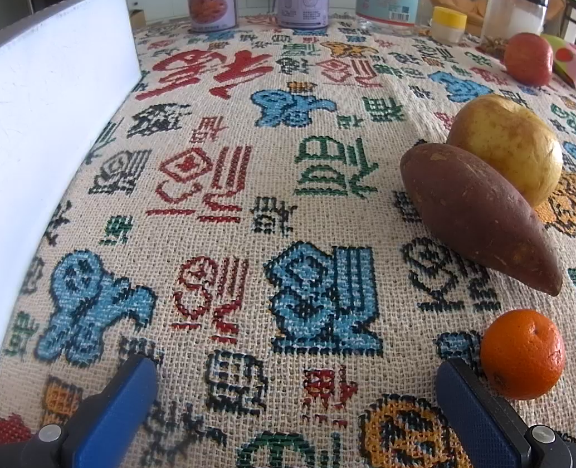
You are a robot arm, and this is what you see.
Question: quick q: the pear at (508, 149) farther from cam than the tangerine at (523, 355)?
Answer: yes

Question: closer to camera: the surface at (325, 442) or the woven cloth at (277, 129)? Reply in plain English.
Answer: The surface at (325, 442), by the look of it.

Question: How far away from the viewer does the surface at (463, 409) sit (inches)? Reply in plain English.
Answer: Maybe 3.2 inches.

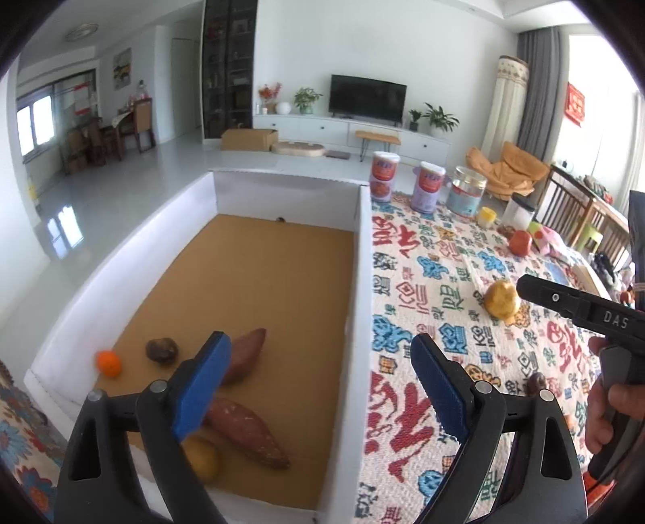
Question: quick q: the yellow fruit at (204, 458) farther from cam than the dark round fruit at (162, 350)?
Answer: no

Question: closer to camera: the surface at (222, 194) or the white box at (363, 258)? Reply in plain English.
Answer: The white box at (363, 258), by the look of it.

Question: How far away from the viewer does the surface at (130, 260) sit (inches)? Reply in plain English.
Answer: Maybe 10.6 inches.

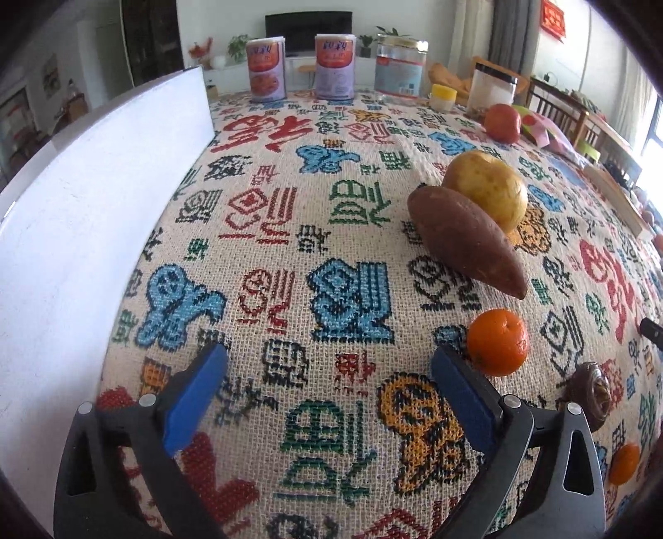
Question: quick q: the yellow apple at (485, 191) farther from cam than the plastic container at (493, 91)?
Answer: no

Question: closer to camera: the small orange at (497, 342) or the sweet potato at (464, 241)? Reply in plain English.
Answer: The small orange, by the look of it.

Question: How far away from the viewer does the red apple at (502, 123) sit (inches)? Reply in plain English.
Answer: Maybe 10.4 inches.

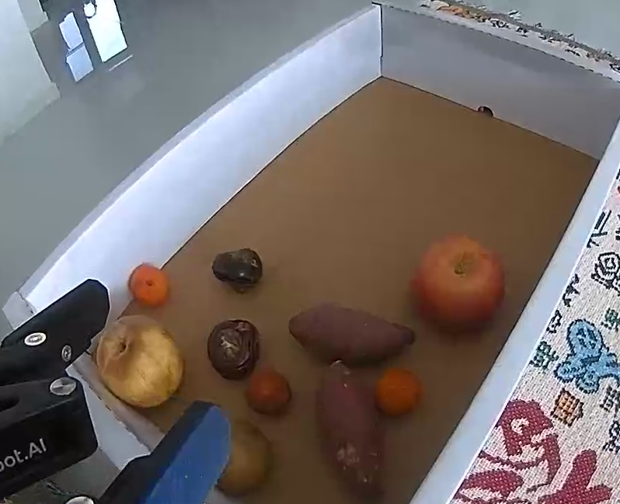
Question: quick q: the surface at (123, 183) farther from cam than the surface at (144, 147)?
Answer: no

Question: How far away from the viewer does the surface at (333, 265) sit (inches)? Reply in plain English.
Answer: Maybe 15.9 inches.

